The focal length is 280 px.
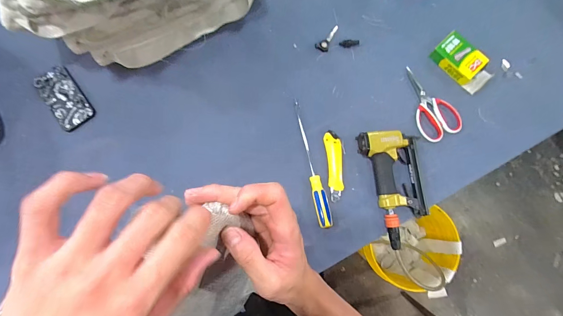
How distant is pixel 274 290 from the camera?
24.9 centimetres

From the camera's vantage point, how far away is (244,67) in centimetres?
69.1

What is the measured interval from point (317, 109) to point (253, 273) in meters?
0.496

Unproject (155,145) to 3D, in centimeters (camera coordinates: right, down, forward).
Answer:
(-29.0, -2.9, 65.1)

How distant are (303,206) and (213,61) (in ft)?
1.337

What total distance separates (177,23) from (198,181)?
1.201 ft

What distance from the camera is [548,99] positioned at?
0.715 metres

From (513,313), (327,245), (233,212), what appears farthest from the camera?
(513,313)

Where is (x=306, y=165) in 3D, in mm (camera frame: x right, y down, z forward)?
(59, 18, 653)

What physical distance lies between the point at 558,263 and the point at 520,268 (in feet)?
0.688

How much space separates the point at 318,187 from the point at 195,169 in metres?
0.291

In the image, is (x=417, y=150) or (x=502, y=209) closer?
(x=417, y=150)

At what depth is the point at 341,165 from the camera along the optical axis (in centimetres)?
64.6

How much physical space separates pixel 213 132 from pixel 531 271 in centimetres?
160.3

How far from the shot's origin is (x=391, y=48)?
719mm

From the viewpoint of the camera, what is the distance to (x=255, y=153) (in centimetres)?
67.9

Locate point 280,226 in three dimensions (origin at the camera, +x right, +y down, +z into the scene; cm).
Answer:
(-0.1, 6.2, 25.6)

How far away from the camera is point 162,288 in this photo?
174mm

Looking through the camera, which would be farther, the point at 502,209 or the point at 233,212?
the point at 502,209

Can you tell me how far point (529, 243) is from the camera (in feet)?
4.480

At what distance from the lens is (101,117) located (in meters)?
0.654

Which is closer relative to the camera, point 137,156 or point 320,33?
point 137,156

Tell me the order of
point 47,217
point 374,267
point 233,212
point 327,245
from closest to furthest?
point 47,217, point 233,212, point 327,245, point 374,267
